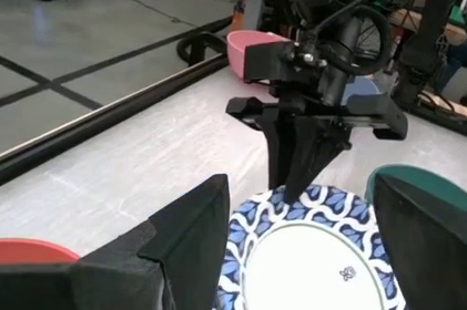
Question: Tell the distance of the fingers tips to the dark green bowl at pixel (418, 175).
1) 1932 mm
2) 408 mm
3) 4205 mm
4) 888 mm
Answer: 2

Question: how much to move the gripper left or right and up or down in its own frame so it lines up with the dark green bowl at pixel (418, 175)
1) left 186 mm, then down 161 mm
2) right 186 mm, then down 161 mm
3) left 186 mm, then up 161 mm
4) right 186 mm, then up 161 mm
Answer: 2

